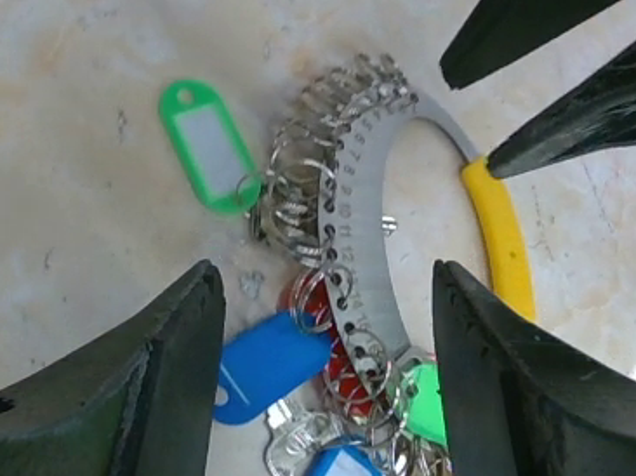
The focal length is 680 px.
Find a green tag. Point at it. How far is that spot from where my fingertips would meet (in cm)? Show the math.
Where the fingertips would meet: pixel (329, 279), depth: about 14.9 cm
Green tag: pixel (214, 155), depth: about 22.4 cm
Ahead = object depth - fingertip depth = 22.4 - 14.9 = 7.5 cm
Right of the fingertips: about -3.7 cm
Down from the fingertips: about -3.1 cm
Straight-line distance = sqrt(ahead^2 + right^2 + down^2) = sqrt(7.5^2 + (-3.7)^2 + (-3.1)^2) = 8.9 cm
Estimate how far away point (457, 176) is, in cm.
26.8
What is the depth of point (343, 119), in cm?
24.4
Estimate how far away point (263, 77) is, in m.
0.242
